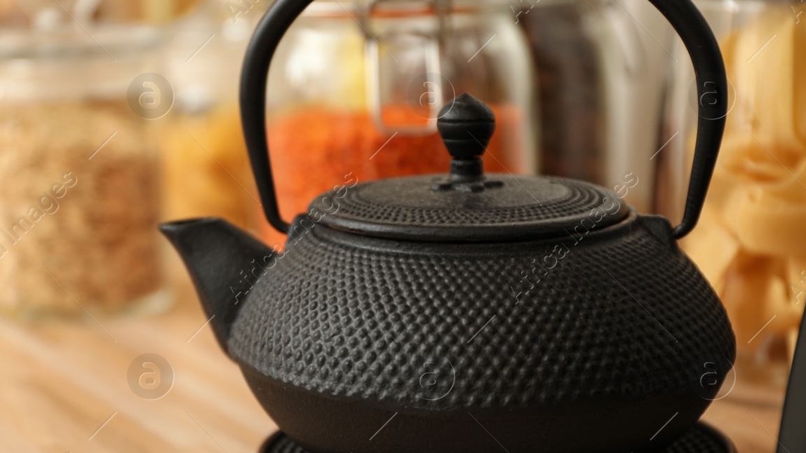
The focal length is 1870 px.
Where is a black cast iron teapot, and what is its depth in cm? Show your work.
Position in the image: (471, 279)
Opposite edges: (193, 274), (713, 292)
Size in the image = √((713 - 193)² + (292 - 274)²) = 520 px
Real size ≈ 16.0 cm
Distance = focal length · real size / size in the image = 1870 · 16.0 / 520 = 57.5 cm
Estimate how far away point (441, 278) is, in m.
0.570
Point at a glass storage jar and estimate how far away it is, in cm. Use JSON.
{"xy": [758, 130], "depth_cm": 72.2}
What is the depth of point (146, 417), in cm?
74.7
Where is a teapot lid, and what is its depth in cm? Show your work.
Position in the image: (470, 195)
Opposite edges: (317, 197), (625, 204)
Size in the image = √((625 - 317)² + (204 - 197)²) = 308 px
Real size ≈ 9.7 cm
Distance = focal length · real size / size in the image = 1870 · 9.7 / 308 = 58.9 cm
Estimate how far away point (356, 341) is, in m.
0.570
